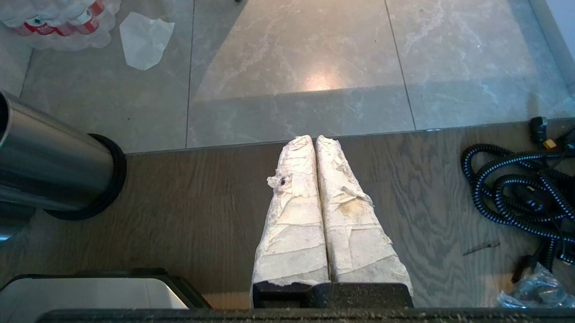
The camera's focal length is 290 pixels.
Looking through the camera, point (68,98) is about 33.4 inches away.
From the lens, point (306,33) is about 34.7 inches away.
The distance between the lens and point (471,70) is 32.0 inches.
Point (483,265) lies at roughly 25.6 inches from the camera.
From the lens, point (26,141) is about 19.9 inches away.
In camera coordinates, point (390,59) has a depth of 33.0 inches.
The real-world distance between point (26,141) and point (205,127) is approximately 14.8 inches.
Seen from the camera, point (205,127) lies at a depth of 31.3 inches.
